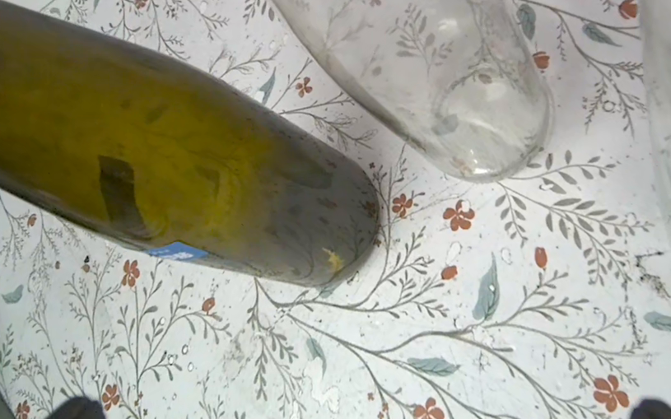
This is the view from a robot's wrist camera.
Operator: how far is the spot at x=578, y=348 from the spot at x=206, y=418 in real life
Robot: 228 mm
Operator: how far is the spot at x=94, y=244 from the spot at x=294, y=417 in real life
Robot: 228 mm
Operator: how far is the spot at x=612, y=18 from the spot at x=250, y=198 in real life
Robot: 218 mm
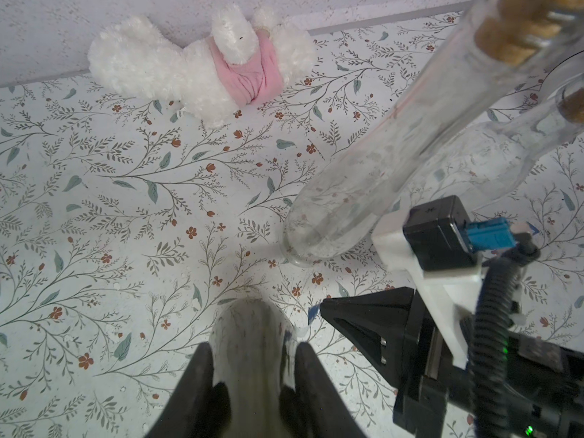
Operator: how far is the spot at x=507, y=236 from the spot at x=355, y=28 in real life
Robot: 516 mm
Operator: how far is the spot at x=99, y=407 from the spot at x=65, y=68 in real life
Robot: 532 mm
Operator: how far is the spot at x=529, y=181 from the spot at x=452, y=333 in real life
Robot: 431 mm
